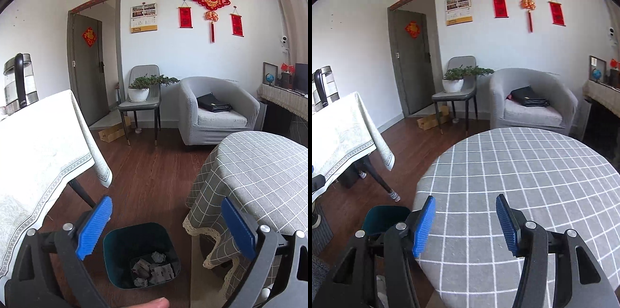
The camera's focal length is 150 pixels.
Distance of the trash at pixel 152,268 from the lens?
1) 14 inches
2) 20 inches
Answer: 2
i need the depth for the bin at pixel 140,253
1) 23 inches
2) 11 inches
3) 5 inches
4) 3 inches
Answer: 1
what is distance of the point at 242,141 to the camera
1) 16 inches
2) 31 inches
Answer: 1
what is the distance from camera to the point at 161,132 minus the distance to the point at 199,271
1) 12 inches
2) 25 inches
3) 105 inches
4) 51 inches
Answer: 4
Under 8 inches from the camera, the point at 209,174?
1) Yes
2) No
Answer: 2
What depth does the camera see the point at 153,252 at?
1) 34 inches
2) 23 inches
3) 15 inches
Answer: 2
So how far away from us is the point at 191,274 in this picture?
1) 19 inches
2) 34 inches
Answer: 1
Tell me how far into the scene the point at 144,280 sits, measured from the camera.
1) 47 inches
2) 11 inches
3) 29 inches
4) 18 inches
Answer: 4
